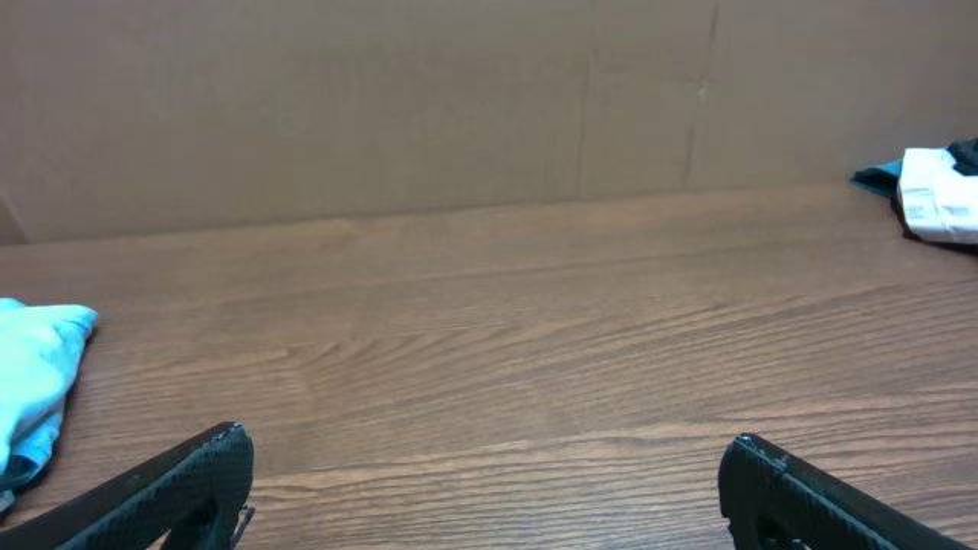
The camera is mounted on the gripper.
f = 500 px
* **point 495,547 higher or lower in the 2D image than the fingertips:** Lower.
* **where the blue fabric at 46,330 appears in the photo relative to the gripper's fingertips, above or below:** Above.
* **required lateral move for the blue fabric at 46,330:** Left.
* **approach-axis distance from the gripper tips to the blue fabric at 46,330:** 23 cm.
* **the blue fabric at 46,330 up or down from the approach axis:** Down.
